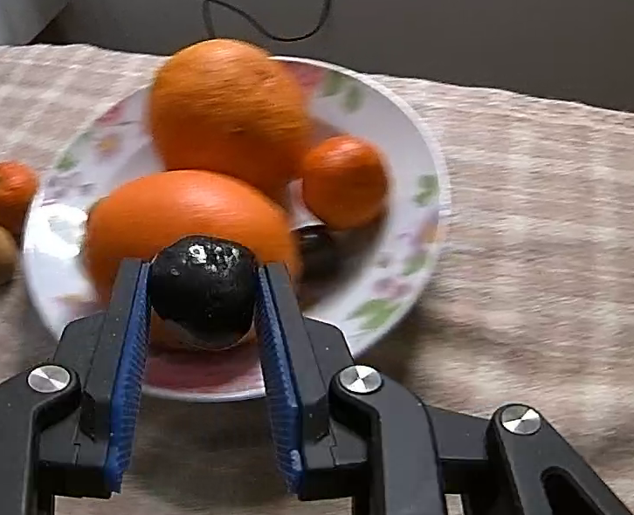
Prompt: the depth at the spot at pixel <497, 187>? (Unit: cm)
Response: 25.1

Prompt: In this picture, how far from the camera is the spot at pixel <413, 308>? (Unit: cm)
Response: 21.9

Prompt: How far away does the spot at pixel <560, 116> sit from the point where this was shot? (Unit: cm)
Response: 27.2

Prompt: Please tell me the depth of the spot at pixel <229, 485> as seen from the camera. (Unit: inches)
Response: 7.2

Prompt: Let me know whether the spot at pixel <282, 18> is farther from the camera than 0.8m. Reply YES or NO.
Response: NO

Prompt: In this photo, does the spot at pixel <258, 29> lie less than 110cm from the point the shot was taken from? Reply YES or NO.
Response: YES

